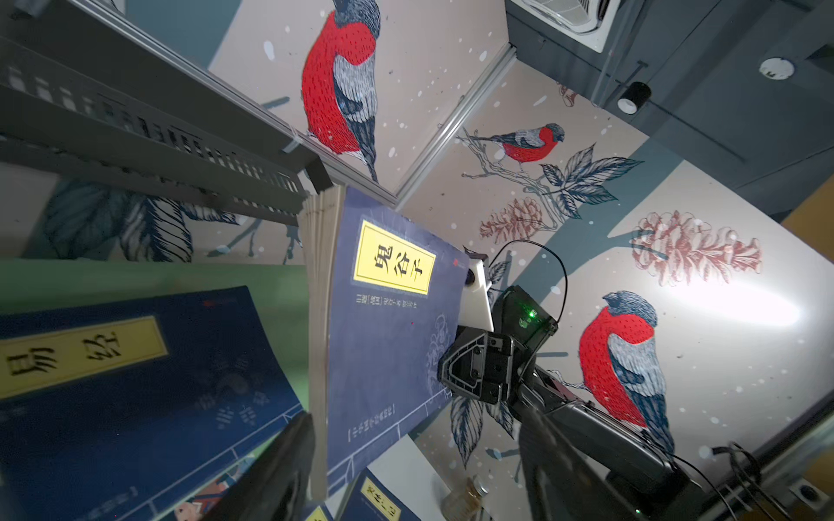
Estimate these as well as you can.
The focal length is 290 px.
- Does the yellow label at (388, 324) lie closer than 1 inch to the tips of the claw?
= Nope.
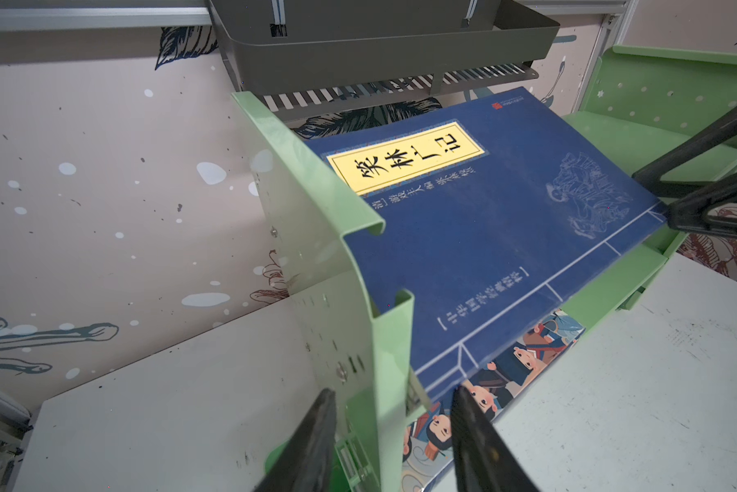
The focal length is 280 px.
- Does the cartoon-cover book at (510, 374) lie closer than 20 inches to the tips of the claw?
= Yep.
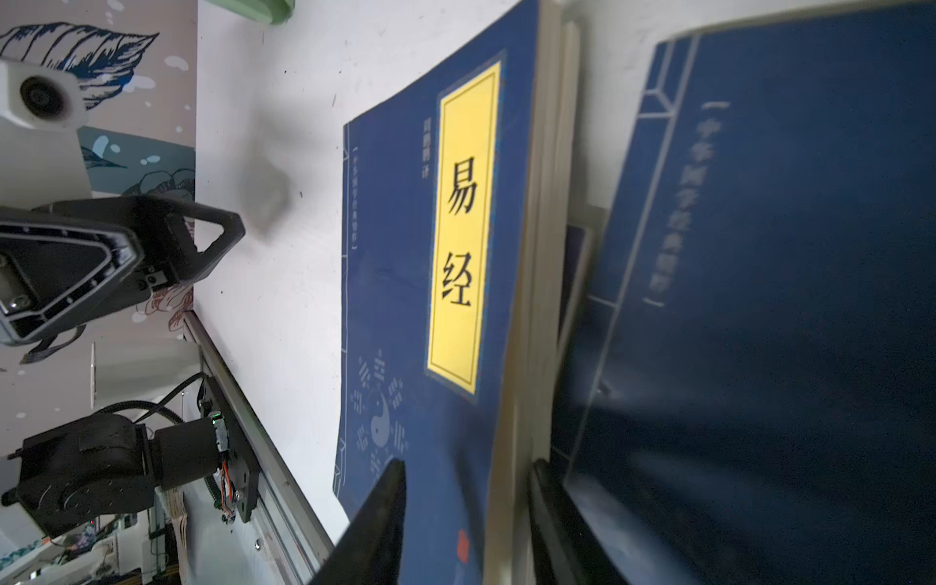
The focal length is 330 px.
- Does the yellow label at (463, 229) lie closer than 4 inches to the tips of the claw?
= Yep.
